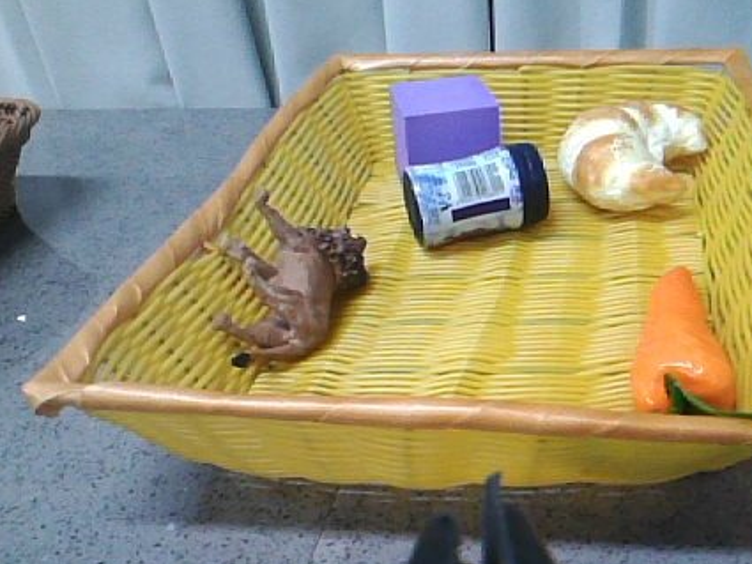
(1) I need the length of the bottle. I need it in cm.
Solution: 8.0 centimetres
(2) From this photo, how wide is the bottle? I need it in cm.
Solution: 4.3 centimetres
(3) Hey, which is nearer the camera, the carrot or the yellow basket?
Solution: the carrot
